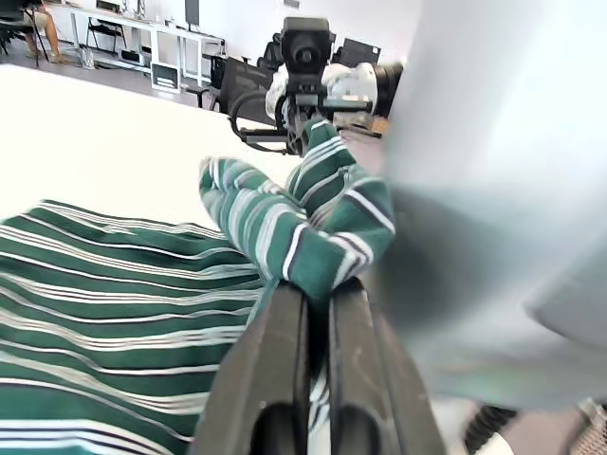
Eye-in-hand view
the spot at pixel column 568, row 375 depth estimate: 12.9 cm
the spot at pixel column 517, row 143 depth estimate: 10.3 cm
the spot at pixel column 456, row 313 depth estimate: 12.4 cm
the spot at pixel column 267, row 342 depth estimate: 6.1 cm
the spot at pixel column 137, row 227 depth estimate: 24.3 cm
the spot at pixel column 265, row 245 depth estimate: 8.0 cm
